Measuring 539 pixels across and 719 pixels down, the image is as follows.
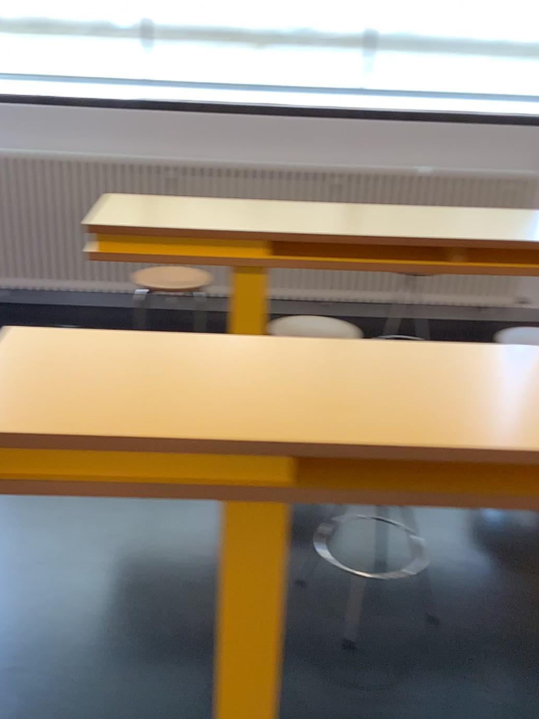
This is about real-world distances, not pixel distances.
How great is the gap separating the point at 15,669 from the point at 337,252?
1.61 meters

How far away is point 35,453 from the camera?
4.56ft

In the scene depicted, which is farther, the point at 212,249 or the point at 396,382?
the point at 212,249

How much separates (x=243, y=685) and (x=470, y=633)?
3.03ft

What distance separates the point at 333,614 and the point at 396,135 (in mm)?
2873

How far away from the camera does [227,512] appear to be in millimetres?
1455

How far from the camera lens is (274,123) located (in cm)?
443

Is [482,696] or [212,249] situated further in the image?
[212,249]

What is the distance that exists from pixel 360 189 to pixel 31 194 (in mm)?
1733

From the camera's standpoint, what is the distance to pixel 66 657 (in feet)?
6.89

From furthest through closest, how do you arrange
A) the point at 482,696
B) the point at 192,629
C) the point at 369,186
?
1. the point at 369,186
2. the point at 192,629
3. the point at 482,696

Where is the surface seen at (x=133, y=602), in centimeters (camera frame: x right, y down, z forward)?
(-39, 69, 232)

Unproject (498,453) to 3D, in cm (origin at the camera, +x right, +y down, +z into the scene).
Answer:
(38, 16, 139)

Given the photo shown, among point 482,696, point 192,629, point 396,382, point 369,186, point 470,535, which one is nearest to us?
point 396,382

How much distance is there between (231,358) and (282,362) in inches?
4.1

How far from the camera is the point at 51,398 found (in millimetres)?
1471

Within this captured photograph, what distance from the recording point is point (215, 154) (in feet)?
14.2

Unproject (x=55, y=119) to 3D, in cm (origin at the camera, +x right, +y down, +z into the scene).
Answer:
(-111, -124, 432)

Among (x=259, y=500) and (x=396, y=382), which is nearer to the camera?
(x=259, y=500)

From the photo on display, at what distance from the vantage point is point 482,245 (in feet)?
9.35

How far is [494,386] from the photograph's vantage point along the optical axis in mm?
1624

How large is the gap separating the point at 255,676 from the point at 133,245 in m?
1.68

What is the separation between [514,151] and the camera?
4.43m
